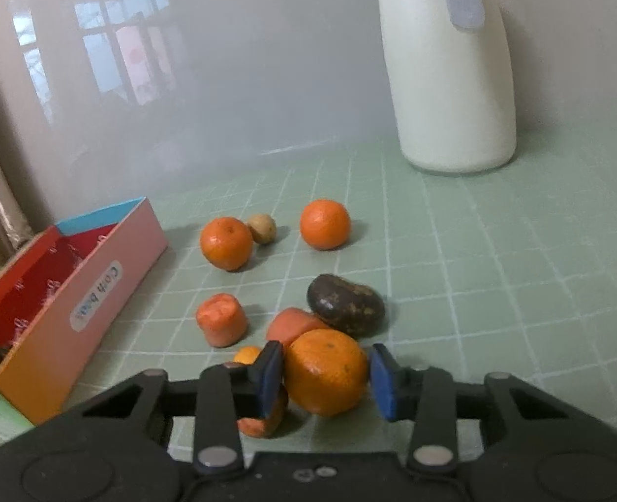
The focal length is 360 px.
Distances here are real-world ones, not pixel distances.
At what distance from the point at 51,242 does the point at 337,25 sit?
42.8 centimetres

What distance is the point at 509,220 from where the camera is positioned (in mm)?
248

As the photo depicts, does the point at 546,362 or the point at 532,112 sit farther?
the point at 532,112

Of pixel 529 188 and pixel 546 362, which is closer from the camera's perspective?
pixel 546 362

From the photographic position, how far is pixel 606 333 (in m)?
0.143

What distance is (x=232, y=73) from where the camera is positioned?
43.6 centimetres

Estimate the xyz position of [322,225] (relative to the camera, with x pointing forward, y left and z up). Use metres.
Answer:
(0.262, -0.010, 0.018)

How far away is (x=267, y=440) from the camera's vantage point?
0.509 ft

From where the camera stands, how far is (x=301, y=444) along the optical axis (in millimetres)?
150

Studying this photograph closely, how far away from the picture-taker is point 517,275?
20.0cm

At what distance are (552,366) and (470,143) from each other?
0.742 ft

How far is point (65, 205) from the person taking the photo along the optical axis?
615 mm

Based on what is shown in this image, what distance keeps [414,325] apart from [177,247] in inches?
9.99

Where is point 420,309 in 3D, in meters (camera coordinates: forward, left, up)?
(0.202, -0.064, -0.033)

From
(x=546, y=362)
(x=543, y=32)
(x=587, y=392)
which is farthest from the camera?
(x=543, y=32)

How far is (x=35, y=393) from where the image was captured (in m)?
0.179

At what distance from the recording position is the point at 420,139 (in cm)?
33.0

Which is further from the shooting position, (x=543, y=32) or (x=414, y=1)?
(x=543, y=32)

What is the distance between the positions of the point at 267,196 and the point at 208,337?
21.1 centimetres

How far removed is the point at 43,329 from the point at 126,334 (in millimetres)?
70

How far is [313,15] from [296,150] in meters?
0.182

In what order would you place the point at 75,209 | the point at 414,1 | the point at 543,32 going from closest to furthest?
the point at 414,1
the point at 543,32
the point at 75,209

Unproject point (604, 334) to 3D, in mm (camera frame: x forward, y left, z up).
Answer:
(143, -155, -42)
